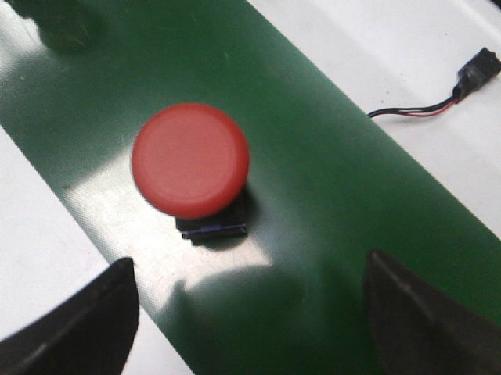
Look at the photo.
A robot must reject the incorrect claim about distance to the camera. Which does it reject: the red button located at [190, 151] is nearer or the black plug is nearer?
the black plug is nearer
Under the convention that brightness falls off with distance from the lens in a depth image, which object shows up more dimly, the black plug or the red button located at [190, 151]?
the black plug
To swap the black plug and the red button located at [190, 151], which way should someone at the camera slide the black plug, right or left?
left
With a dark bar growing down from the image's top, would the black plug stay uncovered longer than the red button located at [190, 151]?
no
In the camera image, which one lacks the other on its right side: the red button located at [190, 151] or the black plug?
the black plug
